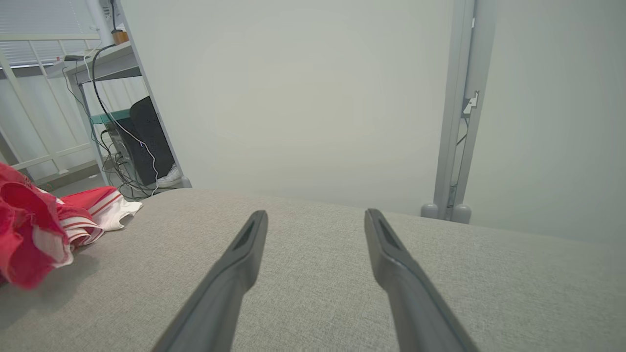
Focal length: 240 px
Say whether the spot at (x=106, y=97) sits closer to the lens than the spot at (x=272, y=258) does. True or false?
False.
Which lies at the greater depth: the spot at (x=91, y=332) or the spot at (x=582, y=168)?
The farther one is the spot at (x=582, y=168).
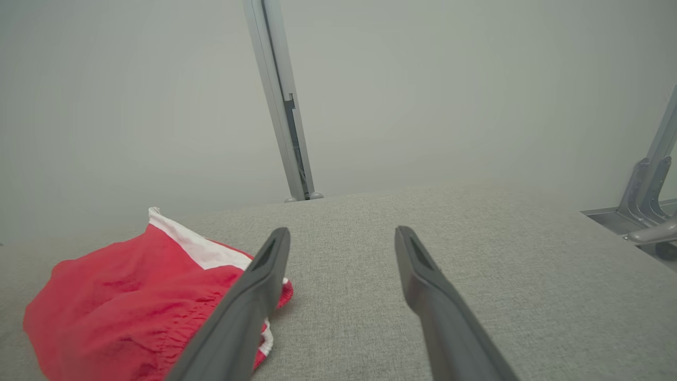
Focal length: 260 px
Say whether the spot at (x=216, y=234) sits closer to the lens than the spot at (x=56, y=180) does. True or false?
True.
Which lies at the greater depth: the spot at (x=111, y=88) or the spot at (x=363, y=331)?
The farther one is the spot at (x=111, y=88).
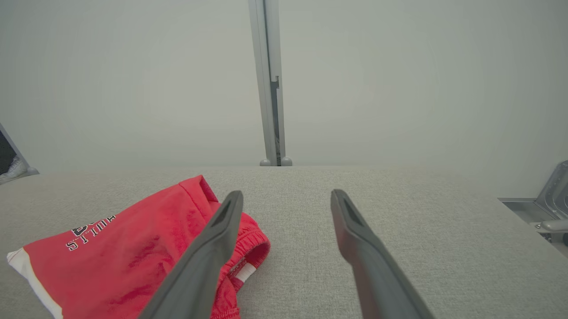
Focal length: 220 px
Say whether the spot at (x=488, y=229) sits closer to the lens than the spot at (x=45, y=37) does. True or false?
True.
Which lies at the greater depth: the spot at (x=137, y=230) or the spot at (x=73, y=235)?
The farther one is the spot at (x=73, y=235).
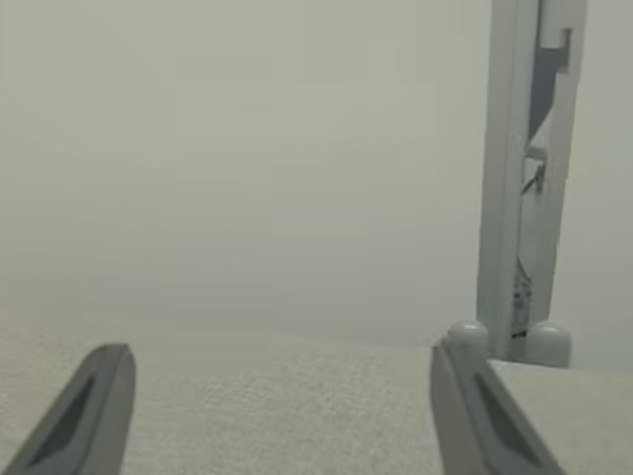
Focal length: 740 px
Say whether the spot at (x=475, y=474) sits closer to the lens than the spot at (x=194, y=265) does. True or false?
True.
